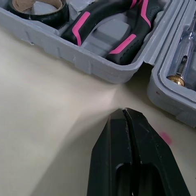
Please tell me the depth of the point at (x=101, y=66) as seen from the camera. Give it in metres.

0.096 metres, roughly.

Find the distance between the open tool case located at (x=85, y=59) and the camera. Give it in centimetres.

I'd estimate 9.8 centimetres.

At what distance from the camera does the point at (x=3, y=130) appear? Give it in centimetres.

It's about 9.1 centimetres away.

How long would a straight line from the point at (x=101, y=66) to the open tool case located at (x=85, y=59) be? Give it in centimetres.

That's roughly 1.1 centimetres.

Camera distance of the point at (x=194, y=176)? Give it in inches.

I'd say 3.2 inches.

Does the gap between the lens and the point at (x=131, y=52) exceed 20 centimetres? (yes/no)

no

